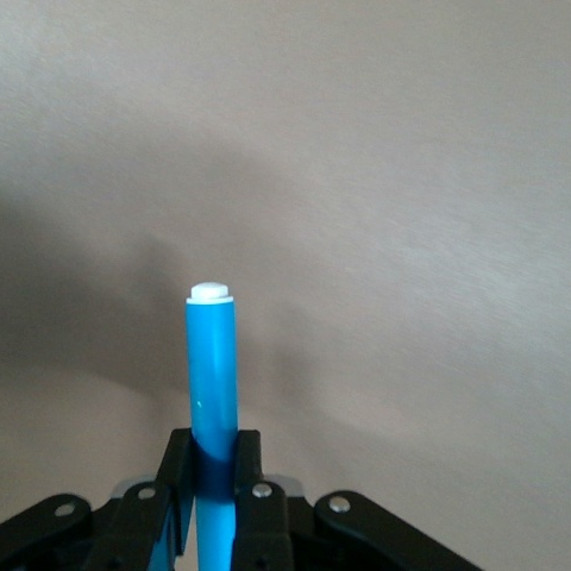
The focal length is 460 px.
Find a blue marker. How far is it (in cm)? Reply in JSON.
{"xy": [212, 351], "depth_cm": 14.2}
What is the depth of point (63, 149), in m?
0.20
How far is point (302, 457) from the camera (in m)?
0.22
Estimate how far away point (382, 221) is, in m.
0.20
